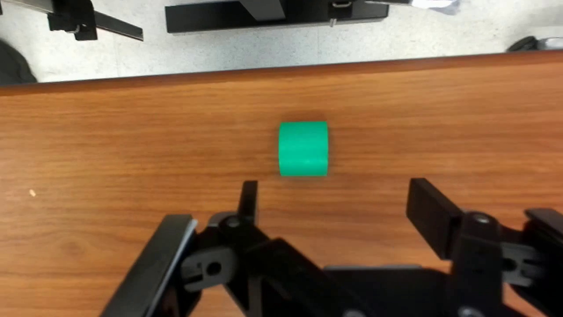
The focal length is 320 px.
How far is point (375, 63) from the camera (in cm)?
20.3
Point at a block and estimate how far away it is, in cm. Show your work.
Location: (303, 149)
Edges: (303, 121), (303, 176)
Span in pixels = 176 - 121 = 55 px
True span ~ 3.4 cm
Distance from the camera = focal length * true span / span in pixels = 320 * 3.4 / 55 = 19.8 cm
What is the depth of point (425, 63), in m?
0.197
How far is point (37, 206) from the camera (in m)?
0.244
